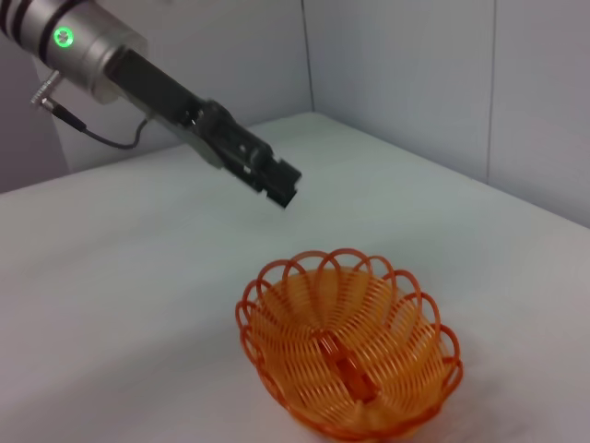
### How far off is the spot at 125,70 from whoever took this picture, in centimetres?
About 33.7 centimetres

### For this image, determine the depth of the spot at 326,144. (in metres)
About 0.791 metres

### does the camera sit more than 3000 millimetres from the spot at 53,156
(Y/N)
N

